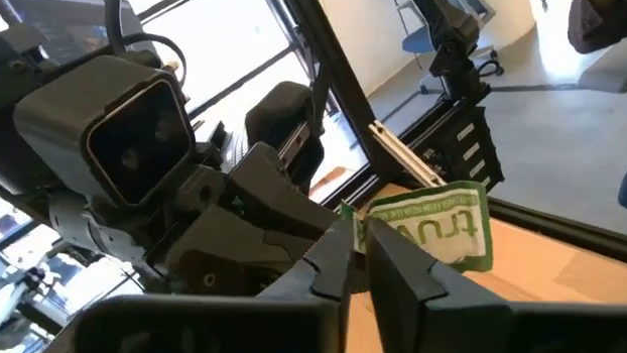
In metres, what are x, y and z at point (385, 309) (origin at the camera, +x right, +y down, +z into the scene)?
(0.018, 0.033, 0.079)

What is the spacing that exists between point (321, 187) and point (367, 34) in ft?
10.127

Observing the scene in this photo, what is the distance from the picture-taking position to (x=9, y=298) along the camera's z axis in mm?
1598

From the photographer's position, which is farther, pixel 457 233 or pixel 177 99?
pixel 177 99

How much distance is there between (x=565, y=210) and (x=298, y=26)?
1442 millimetres

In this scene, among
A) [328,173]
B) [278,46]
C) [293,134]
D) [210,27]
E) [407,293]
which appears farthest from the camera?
[278,46]

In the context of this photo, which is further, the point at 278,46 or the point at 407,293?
the point at 278,46

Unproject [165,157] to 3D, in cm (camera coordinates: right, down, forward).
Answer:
(-6.7, -0.8, 14.9)

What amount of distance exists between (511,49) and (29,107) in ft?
11.664

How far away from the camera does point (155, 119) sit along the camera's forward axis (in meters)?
0.138

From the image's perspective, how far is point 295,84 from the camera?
0.201 m

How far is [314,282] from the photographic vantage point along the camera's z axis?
64 millimetres

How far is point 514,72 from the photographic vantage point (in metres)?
2.546

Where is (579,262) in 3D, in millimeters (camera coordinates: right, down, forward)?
(256, 83, 306)

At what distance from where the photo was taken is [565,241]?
332 mm

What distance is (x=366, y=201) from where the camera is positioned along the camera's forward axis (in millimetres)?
569

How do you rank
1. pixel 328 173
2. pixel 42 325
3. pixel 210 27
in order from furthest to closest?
pixel 210 27
pixel 42 325
pixel 328 173

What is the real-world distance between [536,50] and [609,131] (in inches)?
56.17

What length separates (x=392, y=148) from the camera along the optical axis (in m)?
0.521

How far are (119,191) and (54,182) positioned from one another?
0.066 meters

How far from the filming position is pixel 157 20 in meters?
2.813

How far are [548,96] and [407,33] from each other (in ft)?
5.686
